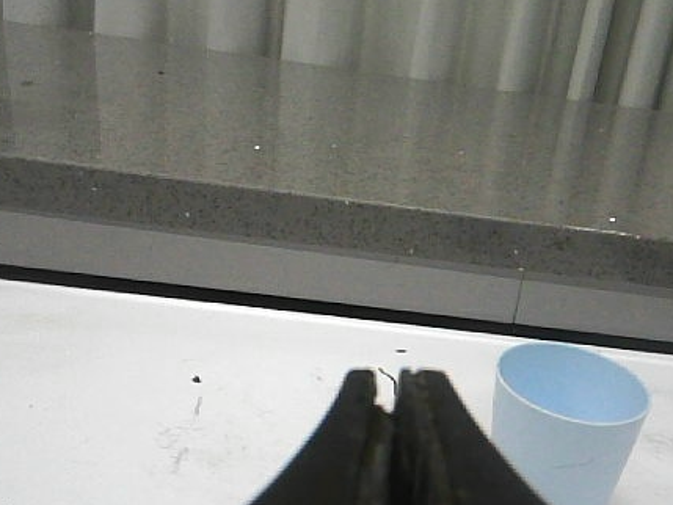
Prompt: How much more distant from the viewpoint is the point at [291, 16] than the point at [667, 454]?
Response: With the point at [667, 454] set to zero depth, the point at [291, 16] sits at 68.8cm.

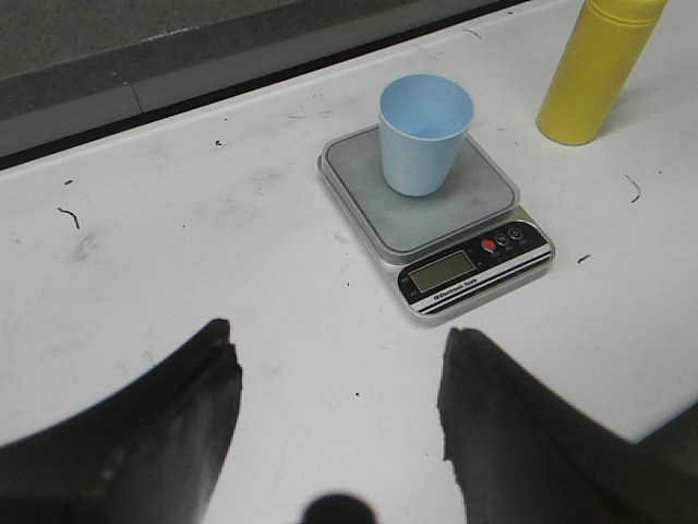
Prompt: How much more distant from the viewpoint is the point at [241, 133] than the point at [401, 110]?
Response: With the point at [401, 110] set to zero depth, the point at [241, 133] sits at 10.9cm.

